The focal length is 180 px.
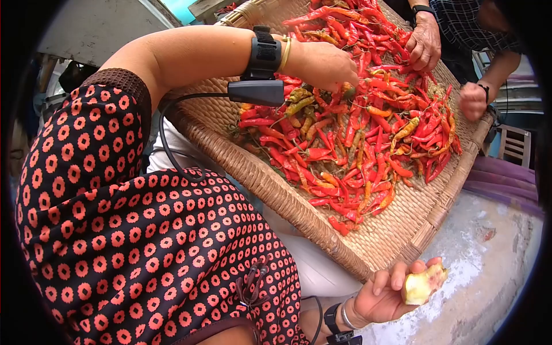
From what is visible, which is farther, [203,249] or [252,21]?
[252,21]

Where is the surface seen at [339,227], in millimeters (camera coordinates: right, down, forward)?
(123, 125, 339)

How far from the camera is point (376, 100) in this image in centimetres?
29.9

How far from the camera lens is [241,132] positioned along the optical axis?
1.012 ft

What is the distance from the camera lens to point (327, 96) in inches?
12.50

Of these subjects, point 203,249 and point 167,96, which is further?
point 167,96

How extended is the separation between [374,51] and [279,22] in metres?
0.209

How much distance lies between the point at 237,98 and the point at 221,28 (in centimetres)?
9.2

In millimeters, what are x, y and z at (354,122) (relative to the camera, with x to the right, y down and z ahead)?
(146, -88, 319)

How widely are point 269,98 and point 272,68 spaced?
4.0 centimetres

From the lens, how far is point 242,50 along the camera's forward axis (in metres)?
0.162

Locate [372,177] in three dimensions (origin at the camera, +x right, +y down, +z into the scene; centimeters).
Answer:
(19.5, 2.1, 33.8)

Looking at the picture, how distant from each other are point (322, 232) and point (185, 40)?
0.299m

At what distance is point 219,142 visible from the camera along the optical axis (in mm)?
225

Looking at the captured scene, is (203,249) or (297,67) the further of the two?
(297,67)

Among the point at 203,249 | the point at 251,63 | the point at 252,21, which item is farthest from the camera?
the point at 252,21

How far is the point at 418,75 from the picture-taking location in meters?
0.299

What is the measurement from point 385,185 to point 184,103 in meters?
0.420

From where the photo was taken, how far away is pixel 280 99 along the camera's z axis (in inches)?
8.16

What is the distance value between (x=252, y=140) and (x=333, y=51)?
208mm

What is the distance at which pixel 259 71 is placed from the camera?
0.197 metres

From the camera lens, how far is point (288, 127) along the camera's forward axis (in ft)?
0.984

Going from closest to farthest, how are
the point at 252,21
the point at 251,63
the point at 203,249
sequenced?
the point at 203,249 → the point at 251,63 → the point at 252,21
